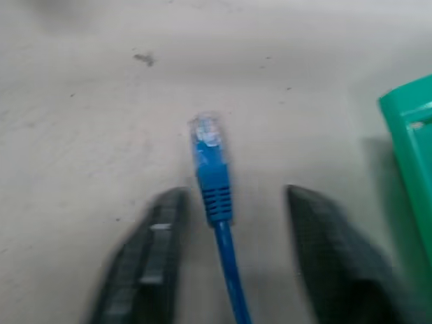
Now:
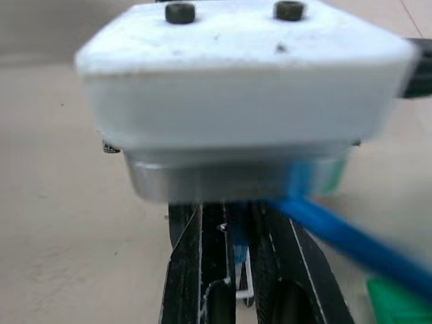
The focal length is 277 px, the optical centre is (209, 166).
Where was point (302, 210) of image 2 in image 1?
moved
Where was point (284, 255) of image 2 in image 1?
moved
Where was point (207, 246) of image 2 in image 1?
moved
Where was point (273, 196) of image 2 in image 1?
moved
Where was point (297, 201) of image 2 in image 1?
moved
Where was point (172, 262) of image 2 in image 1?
on the gripper
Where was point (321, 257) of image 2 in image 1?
on the gripper
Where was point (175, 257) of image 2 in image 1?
on the gripper
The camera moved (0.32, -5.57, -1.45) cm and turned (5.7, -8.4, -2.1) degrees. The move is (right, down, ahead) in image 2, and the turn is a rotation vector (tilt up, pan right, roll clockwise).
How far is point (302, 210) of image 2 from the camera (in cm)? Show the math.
In image 1: it moved, so can't triangulate
Estimated depth ~ 6.6 cm
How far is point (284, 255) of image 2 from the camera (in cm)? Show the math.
In image 1: it moved, so can't triangulate
Estimated depth ~ 6.2 cm
